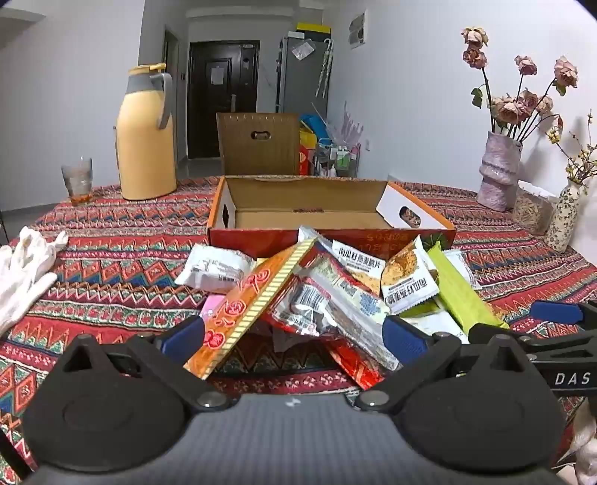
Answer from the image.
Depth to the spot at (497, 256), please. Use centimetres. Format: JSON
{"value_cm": 43.5}
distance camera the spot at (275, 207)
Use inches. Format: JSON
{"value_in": 20.8}
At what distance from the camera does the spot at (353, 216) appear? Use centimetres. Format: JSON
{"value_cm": 53.4}
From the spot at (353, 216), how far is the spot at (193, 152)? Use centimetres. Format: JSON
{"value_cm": 469.7}
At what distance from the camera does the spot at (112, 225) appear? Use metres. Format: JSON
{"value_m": 0.442}
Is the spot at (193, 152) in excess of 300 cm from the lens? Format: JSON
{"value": true}
